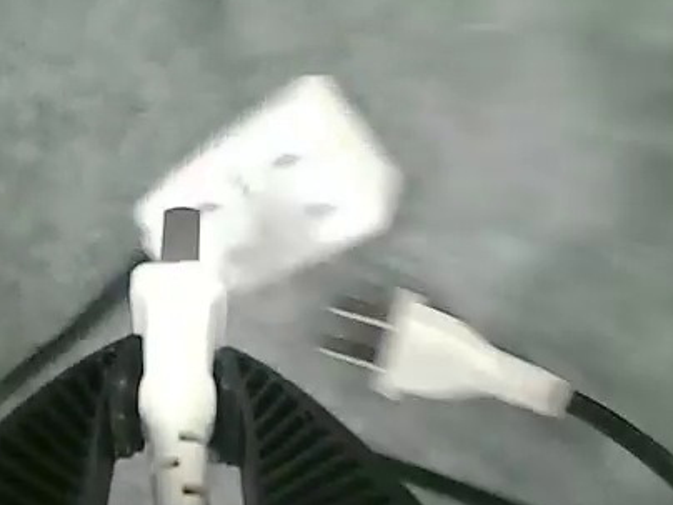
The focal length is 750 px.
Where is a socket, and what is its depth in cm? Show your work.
Position in the image: (297, 184)
Endpoints: (220, 136), (311, 263)
Size in the image = sqrt((311 - 220)**2 + (263 - 136)**2) = 156 px
Actual size ~ 3.5 cm
Distance = focal length * actual size / size in the image = 750 * 3.5 / 156 = 16.8 cm
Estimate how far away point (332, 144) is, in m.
0.15
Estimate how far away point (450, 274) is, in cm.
17.7
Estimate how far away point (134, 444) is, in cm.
12.1
